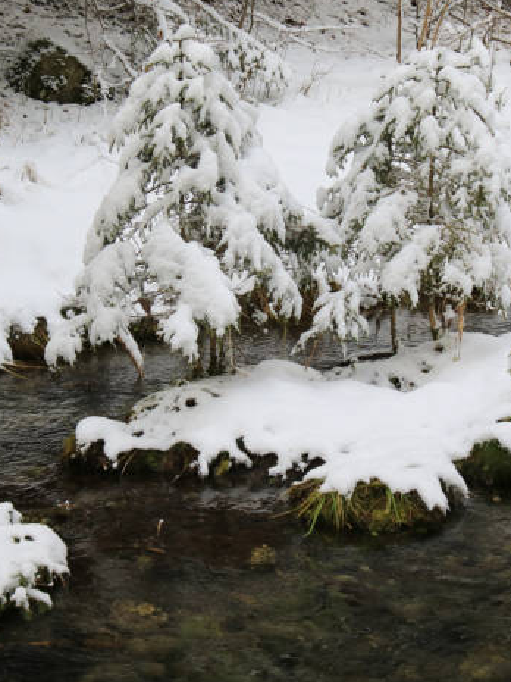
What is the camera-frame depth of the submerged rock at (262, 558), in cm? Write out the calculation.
Edges: (249, 557), (276, 557)
Real size across the view ≈ 15.8 cm
Size in the image = 276 − 249 = 27 px
Focal length ≈ 840 px
Distance = focal length × real size ÷ size in the image = 840 × 15.8 ÷ 27 = 491.6 cm
